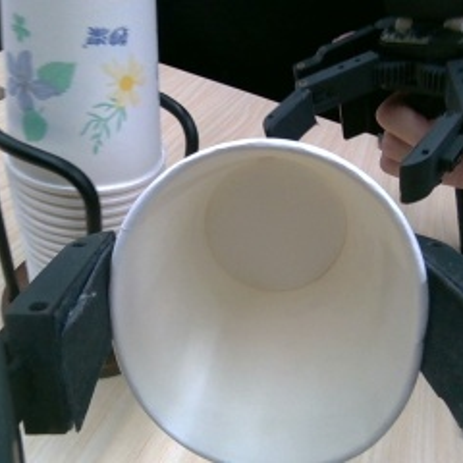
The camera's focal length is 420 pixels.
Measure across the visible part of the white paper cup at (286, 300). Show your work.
Real span ≈ 5.8 cm
Edges: (110, 296), (425, 304)
Apparent span = √((425 - 110)² + (304 - 296)²) = 315 px
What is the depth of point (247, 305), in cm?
11.2
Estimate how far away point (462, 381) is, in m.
0.065
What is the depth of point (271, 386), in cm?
9.6
